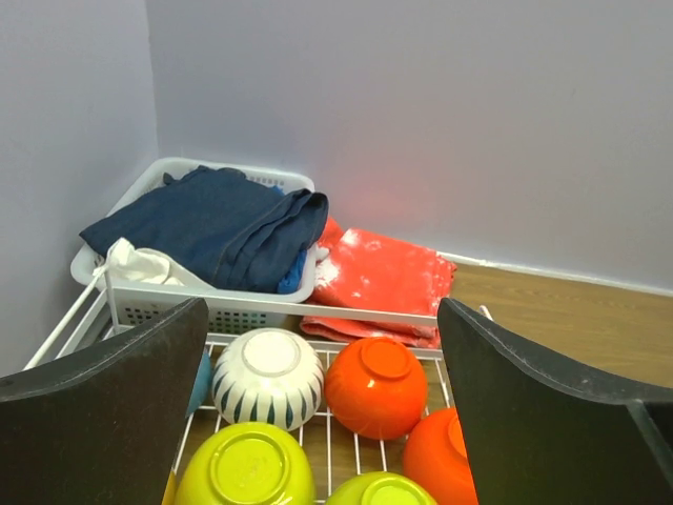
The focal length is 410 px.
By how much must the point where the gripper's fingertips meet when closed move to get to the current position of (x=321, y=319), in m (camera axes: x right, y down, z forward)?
(-0.017, 0.062, 0.393)

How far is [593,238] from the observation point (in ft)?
2.576

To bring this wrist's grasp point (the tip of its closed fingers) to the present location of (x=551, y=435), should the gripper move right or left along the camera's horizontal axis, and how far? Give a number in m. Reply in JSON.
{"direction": "right", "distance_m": 0.043}

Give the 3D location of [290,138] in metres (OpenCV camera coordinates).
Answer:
(-0.082, -0.201, 0.694)

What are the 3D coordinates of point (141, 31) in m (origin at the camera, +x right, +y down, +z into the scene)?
(-0.284, -0.325, 0.584)

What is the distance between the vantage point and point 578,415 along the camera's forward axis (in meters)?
0.062

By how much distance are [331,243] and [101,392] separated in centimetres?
60.1

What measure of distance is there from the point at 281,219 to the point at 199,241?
0.356ft

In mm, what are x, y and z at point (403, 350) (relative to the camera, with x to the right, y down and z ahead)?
(65, 95, 421)

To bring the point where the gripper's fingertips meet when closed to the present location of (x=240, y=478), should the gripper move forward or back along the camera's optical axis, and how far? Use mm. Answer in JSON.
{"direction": "forward", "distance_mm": 151}

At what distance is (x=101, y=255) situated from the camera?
0.467 meters

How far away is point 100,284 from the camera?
16.81 inches

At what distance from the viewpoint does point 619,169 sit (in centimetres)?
70.7

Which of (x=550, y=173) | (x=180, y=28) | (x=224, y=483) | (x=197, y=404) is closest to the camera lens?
(x=224, y=483)

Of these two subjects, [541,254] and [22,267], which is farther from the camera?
[541,254]

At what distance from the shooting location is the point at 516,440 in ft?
0.278

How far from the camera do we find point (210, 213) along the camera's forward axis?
1.812 feet

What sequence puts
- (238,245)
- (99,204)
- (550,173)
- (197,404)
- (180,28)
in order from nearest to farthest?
(197,404) → (238,245) → (99,204) → (180,28) → (550,173)

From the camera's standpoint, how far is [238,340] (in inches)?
16.31

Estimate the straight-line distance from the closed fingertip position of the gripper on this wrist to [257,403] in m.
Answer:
0.253

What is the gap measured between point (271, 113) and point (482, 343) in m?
0.639

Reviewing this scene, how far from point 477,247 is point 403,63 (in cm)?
37.2

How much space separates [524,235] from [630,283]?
262 mm

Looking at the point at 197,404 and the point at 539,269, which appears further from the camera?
the point at 539,269

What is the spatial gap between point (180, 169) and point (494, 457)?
2.282 feet

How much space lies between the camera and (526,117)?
0.662 metres

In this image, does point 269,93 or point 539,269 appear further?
point 539,269
